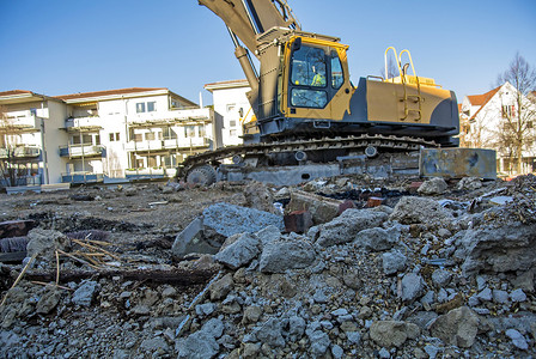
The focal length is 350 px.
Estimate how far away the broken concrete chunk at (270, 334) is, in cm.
174.7
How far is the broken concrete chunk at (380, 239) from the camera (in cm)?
234.7
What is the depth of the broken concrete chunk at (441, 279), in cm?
201.4
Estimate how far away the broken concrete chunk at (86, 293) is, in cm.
225.2
